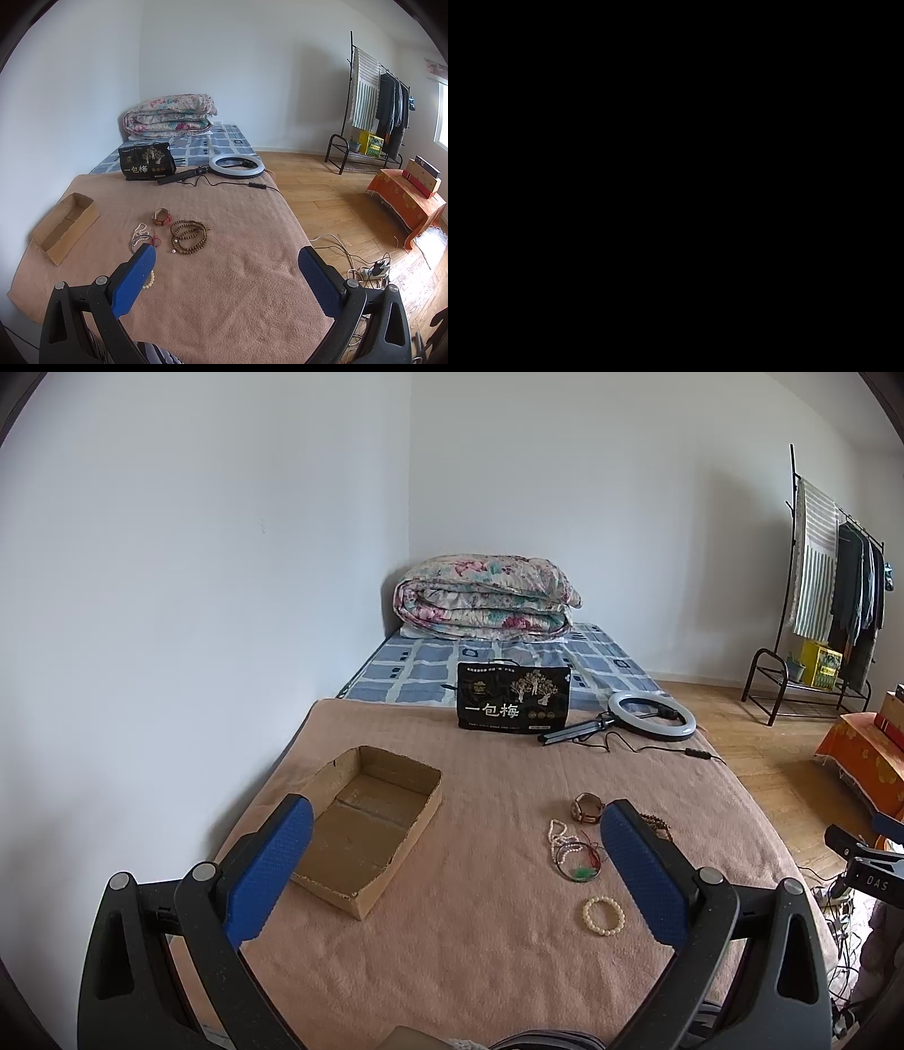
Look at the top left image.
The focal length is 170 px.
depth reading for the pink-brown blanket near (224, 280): 34.0 centimeters.
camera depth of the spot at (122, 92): 107.2 centimeters.
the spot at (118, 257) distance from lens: 35.9 centimeters.
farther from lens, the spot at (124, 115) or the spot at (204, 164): The spot at (124, 115).
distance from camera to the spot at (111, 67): 79.8 centimeters.
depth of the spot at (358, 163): 186.7 centimeters.
